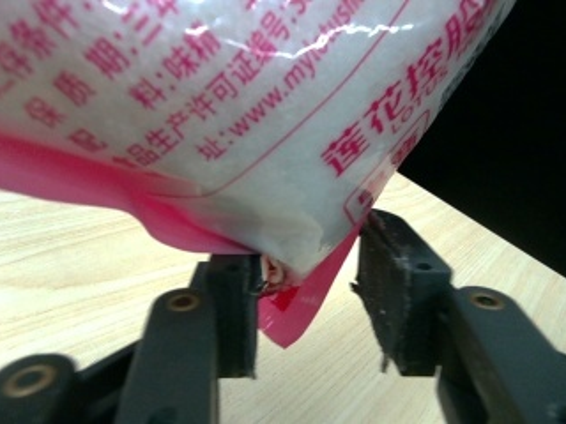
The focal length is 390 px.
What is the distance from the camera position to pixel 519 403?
4.9 centimetres

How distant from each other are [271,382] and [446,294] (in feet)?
0.30

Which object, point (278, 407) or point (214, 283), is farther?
point (278, 407)

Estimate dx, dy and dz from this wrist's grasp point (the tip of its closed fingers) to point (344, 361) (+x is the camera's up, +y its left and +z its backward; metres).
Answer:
(-0.056, -0.017, -0.048)

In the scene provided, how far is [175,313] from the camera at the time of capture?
0.07 metres

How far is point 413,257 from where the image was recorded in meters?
0.08

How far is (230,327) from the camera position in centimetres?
7.8

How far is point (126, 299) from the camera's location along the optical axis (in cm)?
15.1

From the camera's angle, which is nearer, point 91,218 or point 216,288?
point 216,288

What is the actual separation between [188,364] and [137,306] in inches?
4.16

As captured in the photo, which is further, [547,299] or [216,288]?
[547,299]

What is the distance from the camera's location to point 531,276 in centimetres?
28.4

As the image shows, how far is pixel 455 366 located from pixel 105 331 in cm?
11.8

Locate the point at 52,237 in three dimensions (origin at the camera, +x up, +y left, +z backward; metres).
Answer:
(-0.011, 0.100, -0.164)

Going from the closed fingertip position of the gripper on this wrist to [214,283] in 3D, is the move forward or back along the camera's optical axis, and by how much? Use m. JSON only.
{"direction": "back", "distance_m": 0.037}

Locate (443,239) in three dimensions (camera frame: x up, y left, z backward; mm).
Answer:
(-20, -119, -286)

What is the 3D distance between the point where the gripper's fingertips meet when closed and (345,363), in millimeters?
76

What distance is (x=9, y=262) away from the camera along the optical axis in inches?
5.78

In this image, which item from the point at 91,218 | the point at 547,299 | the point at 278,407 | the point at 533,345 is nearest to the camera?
the point at 533,345

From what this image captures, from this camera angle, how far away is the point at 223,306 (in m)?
0.08

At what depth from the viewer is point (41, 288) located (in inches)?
5.59

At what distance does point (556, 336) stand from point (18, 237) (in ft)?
0.96

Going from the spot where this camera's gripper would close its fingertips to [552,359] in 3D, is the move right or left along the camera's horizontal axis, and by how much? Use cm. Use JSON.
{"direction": "right", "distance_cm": 3.1}

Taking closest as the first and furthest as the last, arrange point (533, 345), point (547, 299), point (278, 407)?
point (533, 345), point (278, 407), point (547, 299)

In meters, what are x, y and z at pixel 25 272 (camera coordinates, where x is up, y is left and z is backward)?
(-0.023, 0.099, -0.145)

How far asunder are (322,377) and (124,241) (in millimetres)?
106

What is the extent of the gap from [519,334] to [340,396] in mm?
101
